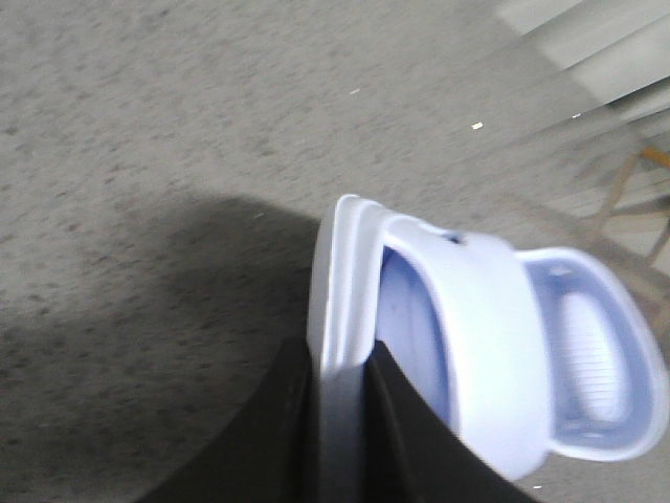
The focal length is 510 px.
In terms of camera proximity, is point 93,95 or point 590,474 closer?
point 93,95

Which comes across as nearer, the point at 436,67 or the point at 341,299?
the point at 341,299

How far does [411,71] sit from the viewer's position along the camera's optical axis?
0.37 metres

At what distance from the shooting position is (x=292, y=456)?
0.08m

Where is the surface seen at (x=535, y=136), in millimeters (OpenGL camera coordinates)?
(202, 95, -524)

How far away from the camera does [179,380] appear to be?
17.8cm

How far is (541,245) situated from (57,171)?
0.40m

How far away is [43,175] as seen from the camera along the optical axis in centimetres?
16.4

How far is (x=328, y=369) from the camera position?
10.3 cm

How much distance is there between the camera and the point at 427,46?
15.70 inches

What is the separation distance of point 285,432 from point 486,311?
108 millimetres

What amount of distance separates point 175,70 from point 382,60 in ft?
0.55

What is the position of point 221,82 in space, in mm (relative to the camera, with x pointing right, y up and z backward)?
(-51, 66, -230)

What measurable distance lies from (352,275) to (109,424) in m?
0.09

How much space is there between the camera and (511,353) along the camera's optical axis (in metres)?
0.17

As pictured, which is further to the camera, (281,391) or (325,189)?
(325,189)

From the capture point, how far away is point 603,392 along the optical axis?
0.938 ft

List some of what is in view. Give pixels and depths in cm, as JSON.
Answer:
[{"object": "outer slipper", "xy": [345, 274], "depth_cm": 12.6}]
